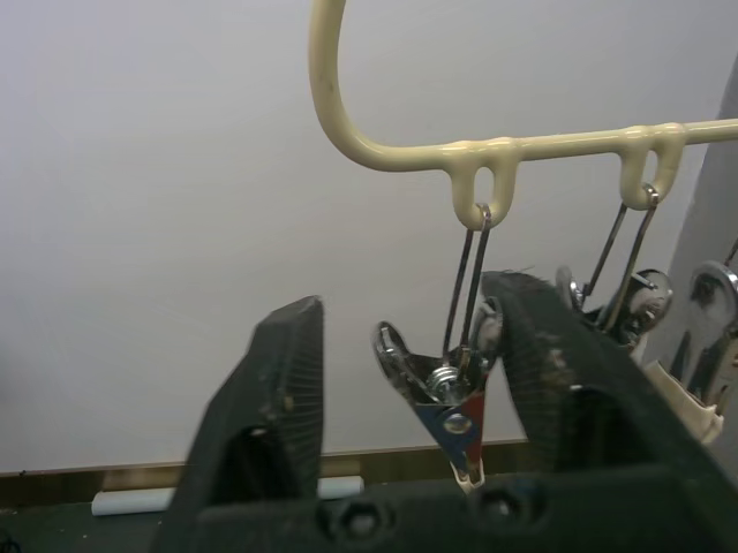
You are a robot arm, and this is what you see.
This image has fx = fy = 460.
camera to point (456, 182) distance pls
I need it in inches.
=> 4.7 inches
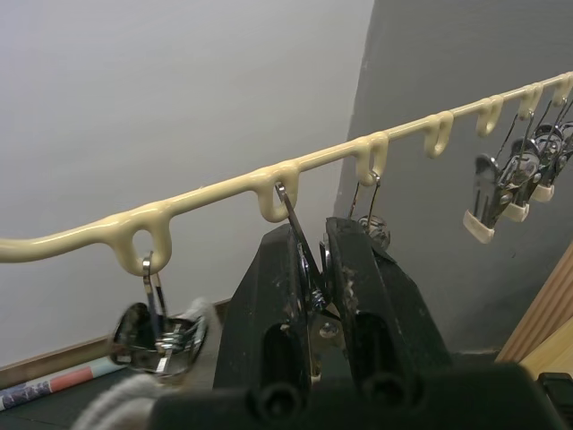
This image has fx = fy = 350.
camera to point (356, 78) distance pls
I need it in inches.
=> 36.0 inches
